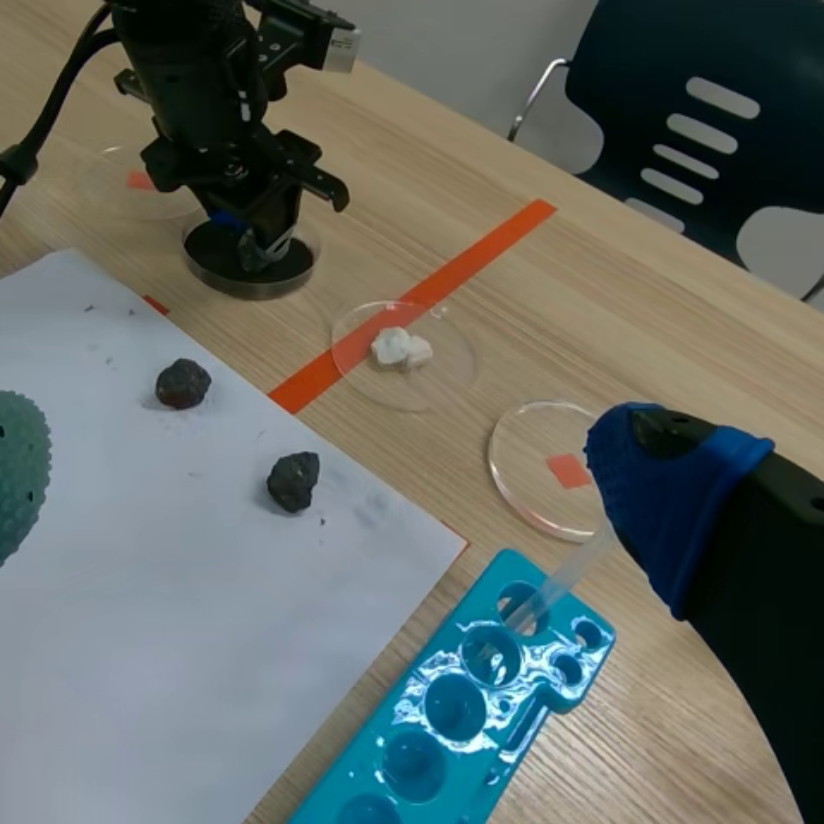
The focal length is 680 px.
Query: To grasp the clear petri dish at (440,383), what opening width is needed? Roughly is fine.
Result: I'd estimate 9 centimetres.
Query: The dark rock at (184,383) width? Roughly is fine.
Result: Maybe 3 centimetres.
